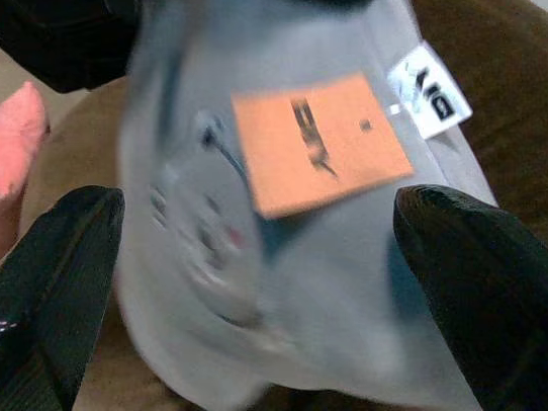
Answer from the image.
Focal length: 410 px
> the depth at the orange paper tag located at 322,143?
13.4 cm.
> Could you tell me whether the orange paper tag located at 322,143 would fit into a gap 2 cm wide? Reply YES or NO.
NO.
